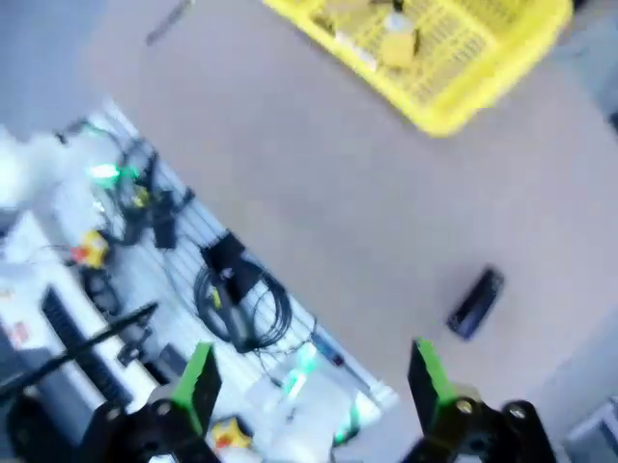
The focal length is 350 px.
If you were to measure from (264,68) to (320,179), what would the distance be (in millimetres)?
213

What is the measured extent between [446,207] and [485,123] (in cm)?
14.3

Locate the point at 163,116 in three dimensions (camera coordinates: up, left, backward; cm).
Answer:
(23.0, 27.3, -59.1)

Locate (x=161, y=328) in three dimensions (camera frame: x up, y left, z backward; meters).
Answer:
(-0.236, 0.389, -0.846)

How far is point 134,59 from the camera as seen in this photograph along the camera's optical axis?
58.9 centimetres

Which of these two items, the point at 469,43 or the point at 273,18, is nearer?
the point at 469,43

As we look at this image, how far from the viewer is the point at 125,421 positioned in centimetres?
8.1

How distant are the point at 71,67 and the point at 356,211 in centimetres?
181.4

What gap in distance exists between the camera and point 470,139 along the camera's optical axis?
0.47 meters

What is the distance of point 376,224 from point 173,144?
38.9 cm

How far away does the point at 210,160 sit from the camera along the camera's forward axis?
1.905 feet

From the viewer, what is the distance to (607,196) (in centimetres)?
42.0

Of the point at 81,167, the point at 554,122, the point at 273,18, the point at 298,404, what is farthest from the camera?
the point at 81,167

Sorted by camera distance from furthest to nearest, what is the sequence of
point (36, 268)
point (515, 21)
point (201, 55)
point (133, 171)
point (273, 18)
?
1. point (36, 268)
2. point (133, 171)
3. point (201, 55)
4. point (273, 18)
5. point (515, 21)

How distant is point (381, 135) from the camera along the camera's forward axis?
50.4cm

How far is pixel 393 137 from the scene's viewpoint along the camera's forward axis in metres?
0.50

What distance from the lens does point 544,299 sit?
476 millimetres

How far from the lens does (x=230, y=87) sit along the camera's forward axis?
55.0 centimetres

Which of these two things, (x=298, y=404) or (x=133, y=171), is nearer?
(x=298, y=404)

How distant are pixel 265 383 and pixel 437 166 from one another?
0.61m

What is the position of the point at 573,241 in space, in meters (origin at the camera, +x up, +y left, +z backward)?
(-0.004, -0.424, -0.450)

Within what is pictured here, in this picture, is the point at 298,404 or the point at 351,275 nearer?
the point at 351,275

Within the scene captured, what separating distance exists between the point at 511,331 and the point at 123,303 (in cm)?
93.0
